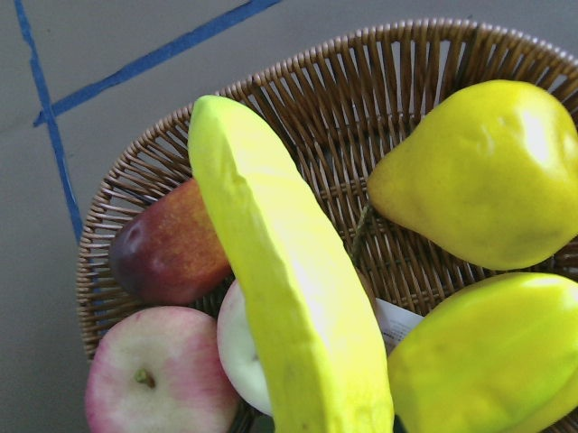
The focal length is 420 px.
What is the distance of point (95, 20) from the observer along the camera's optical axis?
0.301 meters

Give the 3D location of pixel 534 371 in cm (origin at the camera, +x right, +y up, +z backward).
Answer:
(9.3, -6.0, -15.9)

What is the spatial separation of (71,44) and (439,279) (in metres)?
0.303

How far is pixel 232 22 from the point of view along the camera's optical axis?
0.267 metres

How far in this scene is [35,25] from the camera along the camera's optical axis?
1.049 ft

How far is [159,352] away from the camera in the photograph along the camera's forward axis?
20.5 centimetres

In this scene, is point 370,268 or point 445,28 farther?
point 370,268

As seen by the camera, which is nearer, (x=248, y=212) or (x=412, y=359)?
(x=248, y=212)

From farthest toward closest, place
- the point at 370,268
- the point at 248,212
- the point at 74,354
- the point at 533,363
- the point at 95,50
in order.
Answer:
the point at 74,354 > the point at 95,50 > the point at 370,268 > the point at 533,363 > the point at 248,212

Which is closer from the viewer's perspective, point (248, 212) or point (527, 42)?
point (248, 212)

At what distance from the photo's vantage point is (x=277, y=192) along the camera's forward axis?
4.72 inches

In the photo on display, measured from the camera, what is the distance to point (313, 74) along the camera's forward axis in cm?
21.0

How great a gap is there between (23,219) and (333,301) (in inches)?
12.53

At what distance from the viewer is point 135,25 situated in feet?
0.953

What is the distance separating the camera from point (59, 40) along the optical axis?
31.3cm

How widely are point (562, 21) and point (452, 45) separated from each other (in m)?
0.070

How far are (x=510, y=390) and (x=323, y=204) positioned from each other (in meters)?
0.130

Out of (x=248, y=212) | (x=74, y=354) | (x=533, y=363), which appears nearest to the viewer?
(x=248, y=212)

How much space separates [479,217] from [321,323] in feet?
0.284

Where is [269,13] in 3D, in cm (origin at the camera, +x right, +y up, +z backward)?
(-1.3, 12.5, -25.9)

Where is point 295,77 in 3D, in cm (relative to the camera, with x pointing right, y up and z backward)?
(0.3, 7.1, -21.5)

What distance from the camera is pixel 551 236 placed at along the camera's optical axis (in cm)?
15.4

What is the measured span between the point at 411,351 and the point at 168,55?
0.782 feet
